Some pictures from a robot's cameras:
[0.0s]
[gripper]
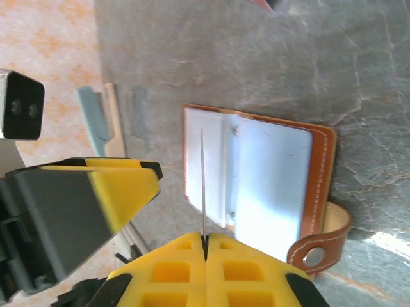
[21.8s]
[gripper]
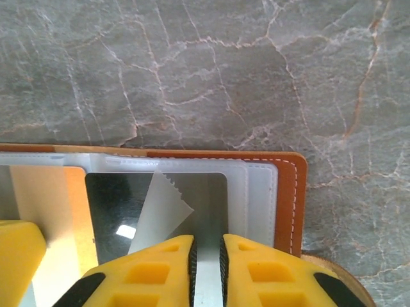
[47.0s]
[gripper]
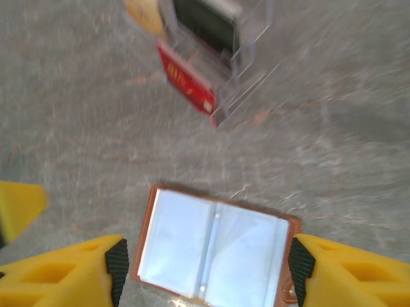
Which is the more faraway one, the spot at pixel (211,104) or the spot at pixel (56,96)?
spot at pixel (56,96)
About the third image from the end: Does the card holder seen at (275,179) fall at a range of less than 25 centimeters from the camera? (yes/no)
yes
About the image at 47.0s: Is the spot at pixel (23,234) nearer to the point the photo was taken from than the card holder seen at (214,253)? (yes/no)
no
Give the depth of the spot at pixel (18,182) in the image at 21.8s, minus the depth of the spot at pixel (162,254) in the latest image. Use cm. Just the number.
-15.3
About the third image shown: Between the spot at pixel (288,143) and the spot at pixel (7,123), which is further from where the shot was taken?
spot at pixel (7,123)
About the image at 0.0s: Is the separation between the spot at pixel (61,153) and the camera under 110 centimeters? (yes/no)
yes
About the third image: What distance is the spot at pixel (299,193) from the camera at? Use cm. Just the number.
23.5
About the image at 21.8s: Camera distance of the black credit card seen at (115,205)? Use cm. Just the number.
10.0
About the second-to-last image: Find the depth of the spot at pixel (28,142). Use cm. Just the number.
10.9
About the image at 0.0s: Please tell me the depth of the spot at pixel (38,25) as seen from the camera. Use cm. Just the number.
51.3
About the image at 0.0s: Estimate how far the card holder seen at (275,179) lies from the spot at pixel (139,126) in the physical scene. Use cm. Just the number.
27.8
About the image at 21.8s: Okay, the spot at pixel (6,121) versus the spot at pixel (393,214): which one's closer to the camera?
spot at pixel (393,214)
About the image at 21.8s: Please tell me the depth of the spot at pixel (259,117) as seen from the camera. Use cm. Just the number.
8.9
